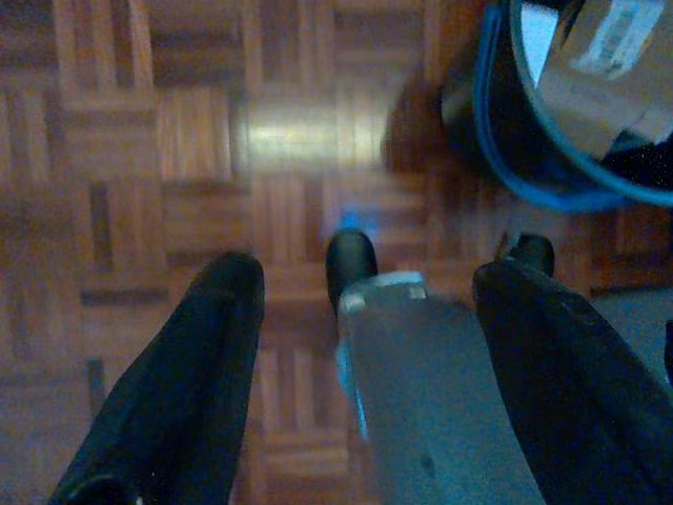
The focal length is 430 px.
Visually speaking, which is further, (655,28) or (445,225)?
(445,225)

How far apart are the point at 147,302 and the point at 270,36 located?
411 mm

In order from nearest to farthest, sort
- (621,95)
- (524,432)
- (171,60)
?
(524,432)
(621,95)
(171,60)

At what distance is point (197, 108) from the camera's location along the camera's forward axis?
1.946 feet

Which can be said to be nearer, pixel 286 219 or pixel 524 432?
pixel 524 432

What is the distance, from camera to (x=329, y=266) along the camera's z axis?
60.8cm

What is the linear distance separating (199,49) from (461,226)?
441 millimetres

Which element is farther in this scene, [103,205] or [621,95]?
[103,205]

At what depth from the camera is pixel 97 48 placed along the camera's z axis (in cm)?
57.6

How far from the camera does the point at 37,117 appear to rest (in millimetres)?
585

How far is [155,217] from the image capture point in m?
0.60

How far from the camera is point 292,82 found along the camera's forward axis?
0.59 metres

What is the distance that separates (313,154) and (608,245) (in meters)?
0.45

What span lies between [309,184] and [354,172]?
67mm

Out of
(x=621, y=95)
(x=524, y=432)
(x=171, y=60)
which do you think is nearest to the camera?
(x=524, y=432)

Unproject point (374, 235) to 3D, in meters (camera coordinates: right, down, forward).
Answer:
(0.050, -0.023, 0.623)

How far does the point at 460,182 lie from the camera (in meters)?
0.62

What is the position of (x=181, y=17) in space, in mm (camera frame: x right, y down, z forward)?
(-214, -315, 575)

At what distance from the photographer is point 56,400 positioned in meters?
0.61

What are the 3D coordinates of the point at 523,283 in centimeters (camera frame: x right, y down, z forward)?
(3.6, 0.6, 8.4)

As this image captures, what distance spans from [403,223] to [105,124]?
0.44 metres

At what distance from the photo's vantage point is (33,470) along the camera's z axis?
0.62m

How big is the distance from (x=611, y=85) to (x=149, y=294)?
1.986 feet
